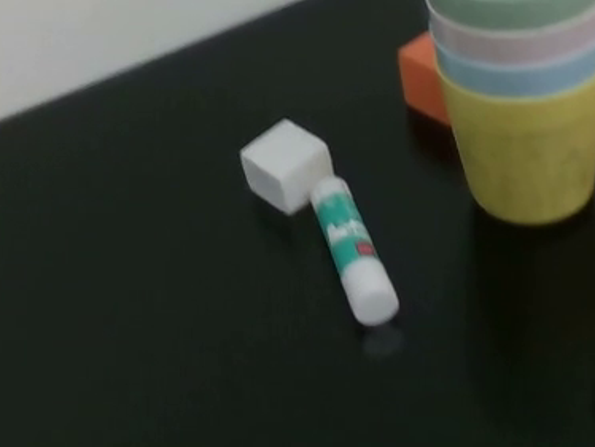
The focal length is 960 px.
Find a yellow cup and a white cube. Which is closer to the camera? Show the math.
Yellow cup: at (527, 150), depth ~ 41.7 cm
White cube: at (287, 158), depth ~ 48.8 cm
Compare the depths: 41.7 < 48.8
Answer: yellow cup
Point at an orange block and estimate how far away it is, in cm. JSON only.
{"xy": [419, 70], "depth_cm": 52.1}
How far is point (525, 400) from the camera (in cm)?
37.7
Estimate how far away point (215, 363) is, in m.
0.420
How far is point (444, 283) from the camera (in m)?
0.433
